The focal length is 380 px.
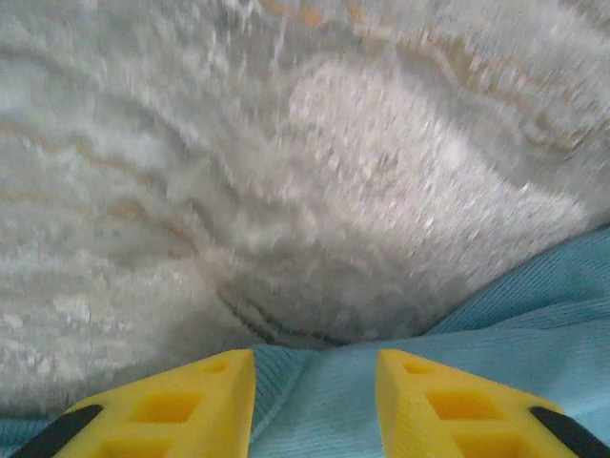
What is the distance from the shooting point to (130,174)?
108 millimetres

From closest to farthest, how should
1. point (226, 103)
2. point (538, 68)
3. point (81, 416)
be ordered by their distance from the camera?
point (81, 416) → point (226, 103) → point (538, 68)

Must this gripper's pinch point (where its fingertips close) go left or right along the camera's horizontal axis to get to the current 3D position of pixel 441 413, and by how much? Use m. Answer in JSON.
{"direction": "right", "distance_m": 0.024}

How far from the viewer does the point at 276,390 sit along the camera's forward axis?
4.68 inches

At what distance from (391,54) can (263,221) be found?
0.227 feet

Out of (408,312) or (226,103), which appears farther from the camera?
(408,312)

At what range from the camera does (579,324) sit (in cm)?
14.3

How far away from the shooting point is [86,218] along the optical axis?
0.11 metres

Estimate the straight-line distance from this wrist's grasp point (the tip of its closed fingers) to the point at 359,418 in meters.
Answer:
0.03

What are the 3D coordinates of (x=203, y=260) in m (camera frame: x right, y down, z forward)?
(-0.034, 0.010, 0.120)

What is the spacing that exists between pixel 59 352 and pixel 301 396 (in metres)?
0.08

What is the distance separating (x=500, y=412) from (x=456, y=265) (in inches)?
3.75

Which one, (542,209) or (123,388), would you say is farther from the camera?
(542,209)

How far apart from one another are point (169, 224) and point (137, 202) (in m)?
0.01

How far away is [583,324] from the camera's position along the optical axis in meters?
0.14

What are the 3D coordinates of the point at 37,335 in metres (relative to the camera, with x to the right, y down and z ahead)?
(-0.081, 0.032, 0.110)

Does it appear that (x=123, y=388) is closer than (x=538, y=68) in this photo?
Yes

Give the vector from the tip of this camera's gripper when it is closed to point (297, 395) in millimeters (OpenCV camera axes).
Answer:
(-5, 18, 26)

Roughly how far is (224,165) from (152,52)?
0.119ft

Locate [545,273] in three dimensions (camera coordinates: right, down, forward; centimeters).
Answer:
(10.2, 1.9, 16.0)

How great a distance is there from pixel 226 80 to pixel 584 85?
0.14 meters

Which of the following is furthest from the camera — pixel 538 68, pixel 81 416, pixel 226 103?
pixel 538 68

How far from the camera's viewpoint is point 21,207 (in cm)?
10.2

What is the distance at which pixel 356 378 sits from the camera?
12.0 centimetres

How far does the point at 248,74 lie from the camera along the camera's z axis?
0.11 metres

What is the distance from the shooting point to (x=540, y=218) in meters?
0.16

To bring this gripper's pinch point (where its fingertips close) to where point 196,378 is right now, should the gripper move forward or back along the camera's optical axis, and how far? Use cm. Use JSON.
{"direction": "back", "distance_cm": 1.9}
